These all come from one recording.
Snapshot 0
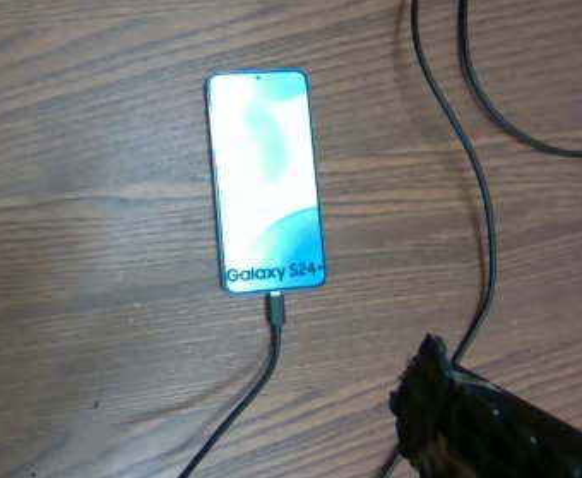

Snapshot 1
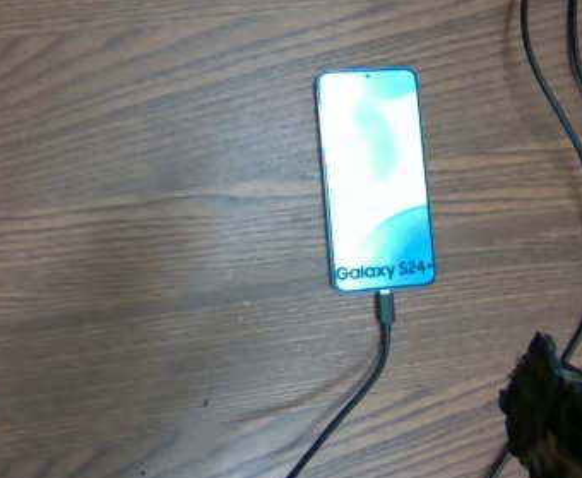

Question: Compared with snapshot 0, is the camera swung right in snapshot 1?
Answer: no

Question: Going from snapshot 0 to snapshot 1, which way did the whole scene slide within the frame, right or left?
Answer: right

